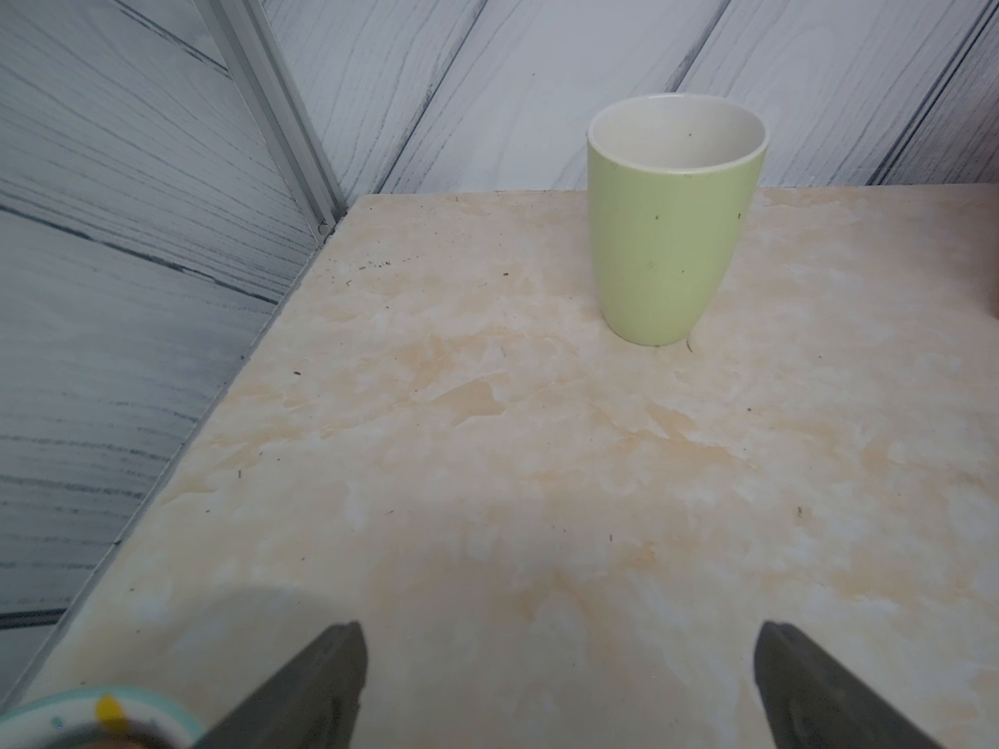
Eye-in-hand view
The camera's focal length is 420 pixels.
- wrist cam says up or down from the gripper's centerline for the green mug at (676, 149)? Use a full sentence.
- Pointing the TCP at the green mug means moving it in the image up.
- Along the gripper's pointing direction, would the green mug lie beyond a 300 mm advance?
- No.
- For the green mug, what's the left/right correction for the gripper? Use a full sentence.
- With respect to the gripper tips, the lateral displacement of the green mug is 68 mm right.
